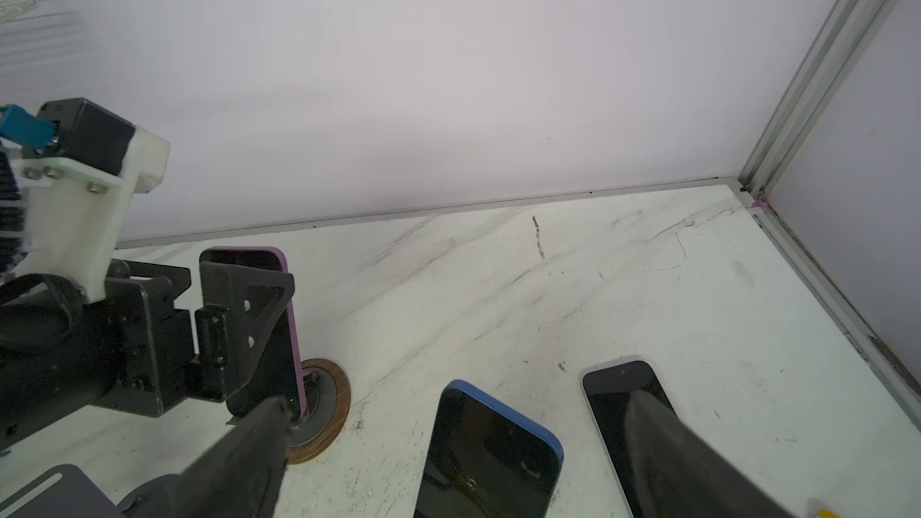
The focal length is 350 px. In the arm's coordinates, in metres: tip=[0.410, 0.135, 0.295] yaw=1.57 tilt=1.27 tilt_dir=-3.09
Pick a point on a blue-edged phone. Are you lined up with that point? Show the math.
Blue-edged phone: at (494, 456)
Where the gripper would land if lowered vertically: (493, 515)
Error right in the picture ≈ 0.004 m
Error up in the picture ≈ 0.021 m
Picture right, in the arm's axes = (cos(yaw), sin(yaw)) = (cos(1.57), sin(1.57)) = (0.001, 1.000)
Picture up, in the arm's axes = (-sin(yaw), cos(yaw)) = (-1.000, 0.001)
Move = error right × picture right + error up × picture up = 0.004 × (0.001, 1.000) + 0.021 × (-1.000, 0.001) = (-0.021, 0.004) m
New position = tip + move = (0.410, 0.135) + (-0.021, 0.004) = (0.389, 0.139) m
Distance to move = √((-0.021)² + 0.004²) = 0.021 m
Lined up (within 0.02 m)? 0.021 ≥ 0.02, so no
